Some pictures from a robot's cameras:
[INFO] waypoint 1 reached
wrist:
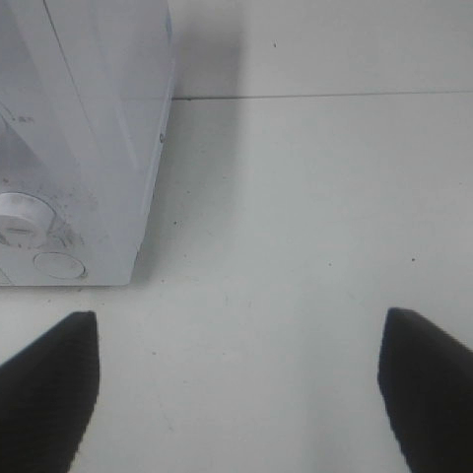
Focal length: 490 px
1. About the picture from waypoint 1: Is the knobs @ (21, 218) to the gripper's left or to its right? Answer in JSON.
{"estimate": "left"}
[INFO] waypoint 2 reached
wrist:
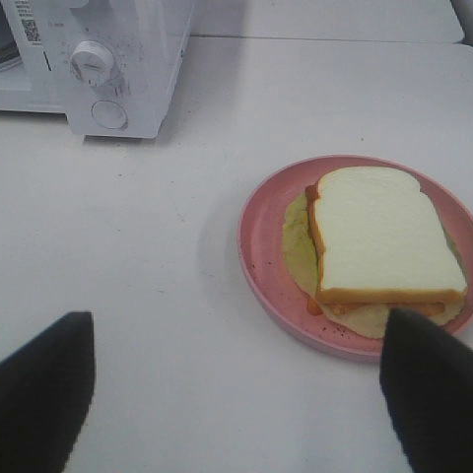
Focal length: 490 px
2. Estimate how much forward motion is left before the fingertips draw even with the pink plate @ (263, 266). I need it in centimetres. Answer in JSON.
{"estimate_cm": 28.3}
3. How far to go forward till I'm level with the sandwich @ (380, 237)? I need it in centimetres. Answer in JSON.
{"estimate_cm": 25.7}
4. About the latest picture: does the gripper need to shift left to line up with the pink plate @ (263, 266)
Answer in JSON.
{"estimate": false}
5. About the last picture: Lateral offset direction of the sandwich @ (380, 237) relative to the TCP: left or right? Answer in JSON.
{"estimate": "right"}
